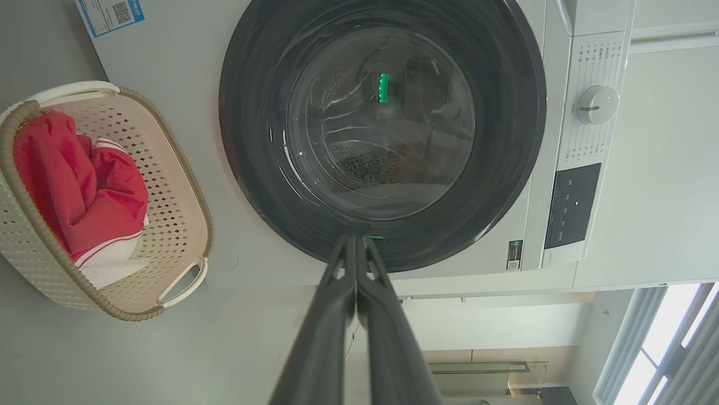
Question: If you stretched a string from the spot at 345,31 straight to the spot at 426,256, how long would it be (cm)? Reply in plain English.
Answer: Straight line: 34 cm.

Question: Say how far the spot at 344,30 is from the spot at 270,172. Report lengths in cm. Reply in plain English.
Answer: Somewhere around 22 cm.

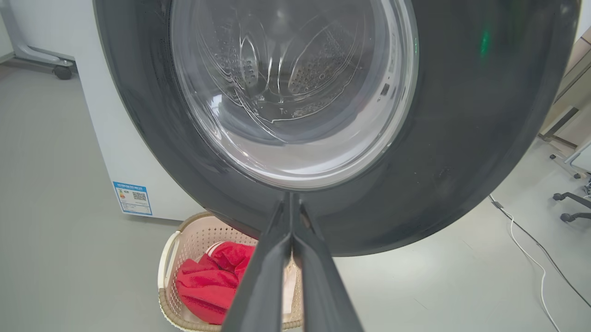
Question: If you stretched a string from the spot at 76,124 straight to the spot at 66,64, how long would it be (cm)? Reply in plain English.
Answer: Straight line: 31 cm.

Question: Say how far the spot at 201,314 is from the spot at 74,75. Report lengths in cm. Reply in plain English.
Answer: Somewhere around 94 cm.

